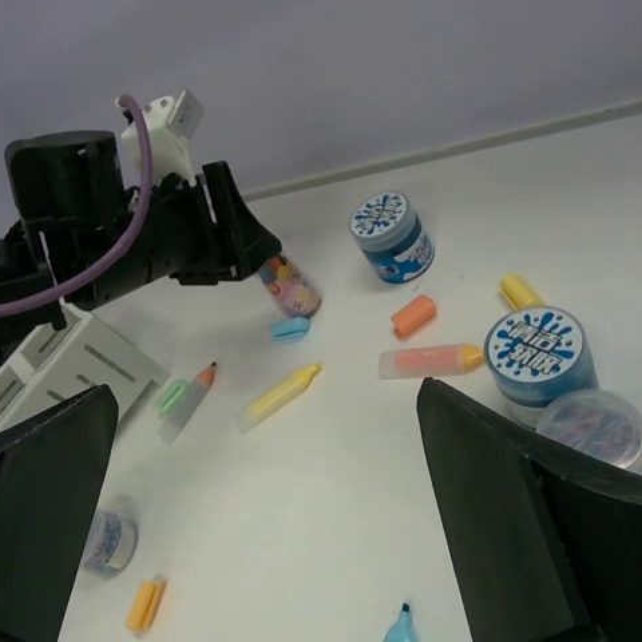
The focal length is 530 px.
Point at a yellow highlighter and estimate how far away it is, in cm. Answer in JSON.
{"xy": [269, 401], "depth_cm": 52.7}
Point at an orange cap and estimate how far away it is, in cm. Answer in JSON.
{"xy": [420, 310], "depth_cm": 48.3}
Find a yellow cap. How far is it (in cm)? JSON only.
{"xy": [515, 288], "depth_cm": 43.8}
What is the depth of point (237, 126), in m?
0.746
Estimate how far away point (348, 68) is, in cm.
61.4
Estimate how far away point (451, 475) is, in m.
0.121
